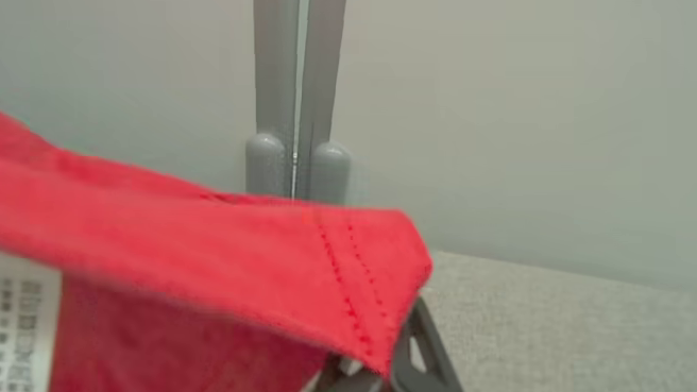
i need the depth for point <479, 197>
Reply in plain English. Close to 57.1 centimetres.
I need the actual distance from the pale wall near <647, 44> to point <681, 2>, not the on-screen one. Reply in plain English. I'd say 3.8 centimetres.
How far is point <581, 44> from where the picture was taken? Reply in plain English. 46.2 centimetres.
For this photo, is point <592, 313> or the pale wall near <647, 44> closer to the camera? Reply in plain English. I'd say point <592, 313>.
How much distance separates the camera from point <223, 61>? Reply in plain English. About 50.3 centimetres.
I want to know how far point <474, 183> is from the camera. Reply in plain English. That's 56.1 centimetres.
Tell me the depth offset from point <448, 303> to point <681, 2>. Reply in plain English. 17.7 centimetres behind.
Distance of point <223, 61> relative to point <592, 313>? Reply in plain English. Somewhere around 38.5 centimetres.
